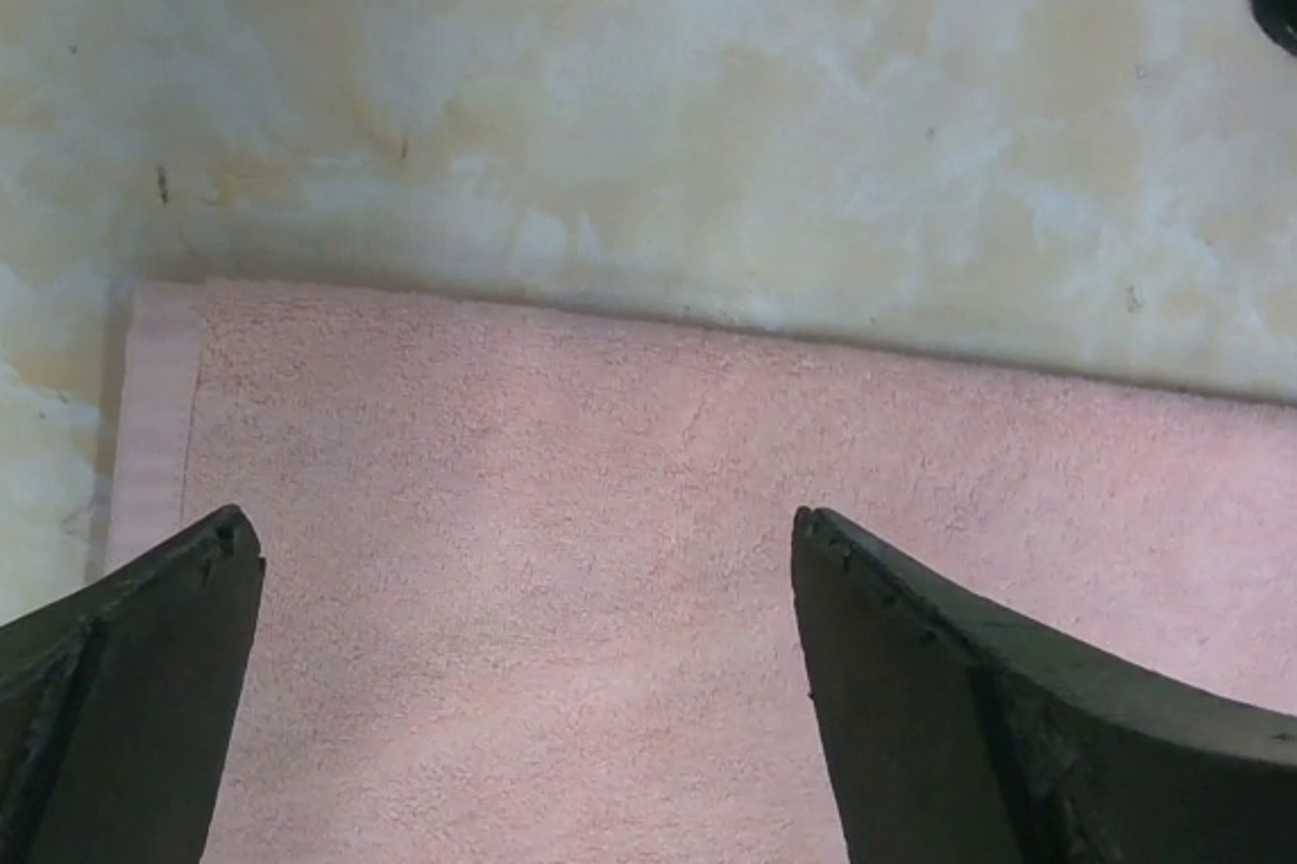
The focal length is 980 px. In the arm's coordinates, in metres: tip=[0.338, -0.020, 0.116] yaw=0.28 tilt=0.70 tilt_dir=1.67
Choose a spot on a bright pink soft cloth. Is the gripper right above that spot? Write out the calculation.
Bright pink soft cloth: at (518, 477)
Spot straight below the gripper: (463, 415)
Gap right in the image ≈ 0.015 m
Gap up in the image ≈ -0.018 m
Image right, in the arm's axes = (cos(yaw), sin(yaw)) = (cos(0.28), sin(0.28)) = (0.961, 0.276)
Image up, in the arm's axes = (-sin(yaw), cos(yaw)) = (-0.276, 0.961)
Move = gap right × image right + gap up × image up = 0.015 × (0.961, 0.276) + (-0.018) × (-0.276, 0.961) = (0.019, -0.013) m
Goal = tip + move = (0.338, -0.020) + (0.019, -0.013) = (0.357, -0.033) m
Distance to move = √(0.019² + (-0.013)²) = 0.023 m
Lined up (within 0.02 m)? 0.023 ≥ 0.02, so no
